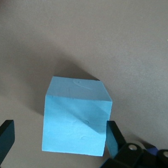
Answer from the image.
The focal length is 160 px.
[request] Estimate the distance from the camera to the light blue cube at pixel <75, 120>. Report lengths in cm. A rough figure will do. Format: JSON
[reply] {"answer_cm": 15}
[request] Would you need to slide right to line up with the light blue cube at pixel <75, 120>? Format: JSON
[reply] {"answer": true}
